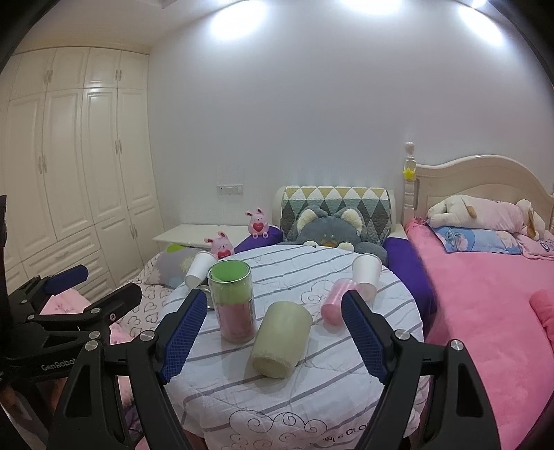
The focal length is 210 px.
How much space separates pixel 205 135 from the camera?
5.015ft

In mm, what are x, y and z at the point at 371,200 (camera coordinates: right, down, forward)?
(565, -209, 1129)

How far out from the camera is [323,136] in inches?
48.10

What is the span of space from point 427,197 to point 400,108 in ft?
1.91

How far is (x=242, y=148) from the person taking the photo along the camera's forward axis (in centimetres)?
145.9

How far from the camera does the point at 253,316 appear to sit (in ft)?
1.09

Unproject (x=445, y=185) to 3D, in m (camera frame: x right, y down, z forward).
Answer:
(1.086, -0.327, 0.991)

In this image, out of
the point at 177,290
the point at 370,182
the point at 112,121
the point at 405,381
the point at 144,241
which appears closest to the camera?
the point at 405,381

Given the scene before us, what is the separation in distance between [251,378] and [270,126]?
1.43 metres

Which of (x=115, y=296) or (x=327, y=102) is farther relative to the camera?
(x=327, y=102)

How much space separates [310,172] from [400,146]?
0.62 m

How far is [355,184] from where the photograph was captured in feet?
4.15

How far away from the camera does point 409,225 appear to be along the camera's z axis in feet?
3.70

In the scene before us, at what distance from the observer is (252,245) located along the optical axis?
109.0cm

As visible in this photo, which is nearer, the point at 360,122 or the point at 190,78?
the point at 360,122

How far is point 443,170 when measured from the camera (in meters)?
0.96

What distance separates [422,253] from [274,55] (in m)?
1.53

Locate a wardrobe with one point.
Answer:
(76, 173)
